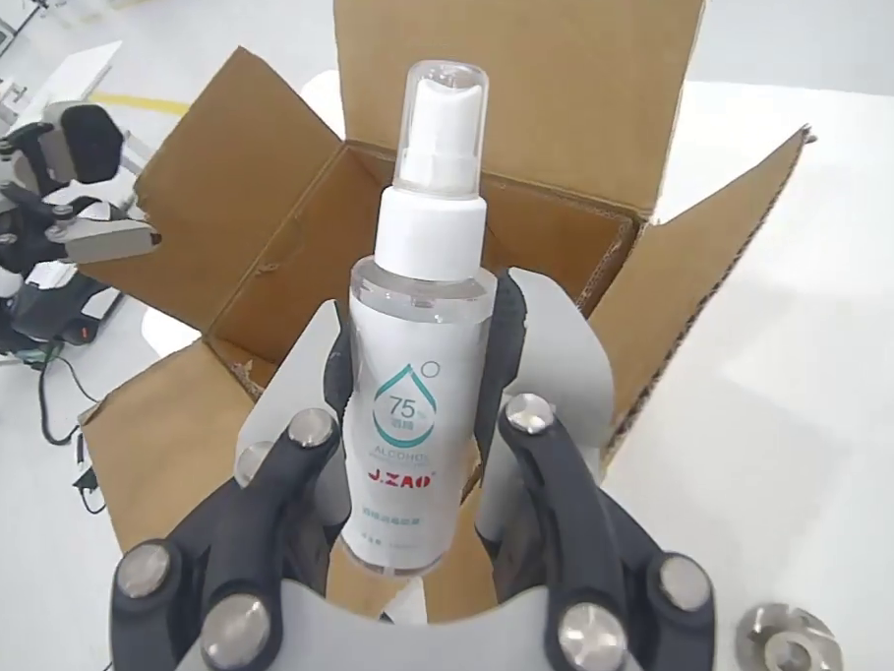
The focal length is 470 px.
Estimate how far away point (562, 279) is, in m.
0.431
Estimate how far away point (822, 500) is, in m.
0.288
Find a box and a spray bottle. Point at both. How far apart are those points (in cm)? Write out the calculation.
Box: at (261, 206), depth ≈ 43.8 cm
Spray bottle: at (423, 296), depth ≈ 11.0 cm
Gap in the image plane ≈ 17.8 cm
Depth gap = 43.8 - 11.0 = 32.8 cm
Distance = sqrt(gap in the image plane^2 + depth gap^2) = sqrt(17.8^2 + 32.8^2) = 37.3 cm
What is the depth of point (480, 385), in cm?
12.1
